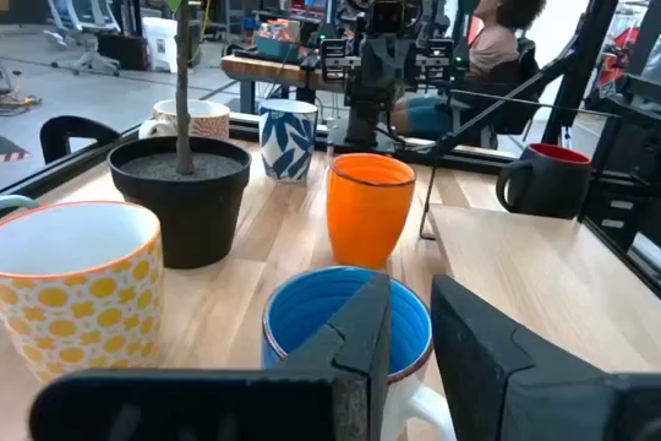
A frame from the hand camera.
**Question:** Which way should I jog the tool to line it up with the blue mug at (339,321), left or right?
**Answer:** To line up with the blue mug at (339,321), the gripper must shift left.

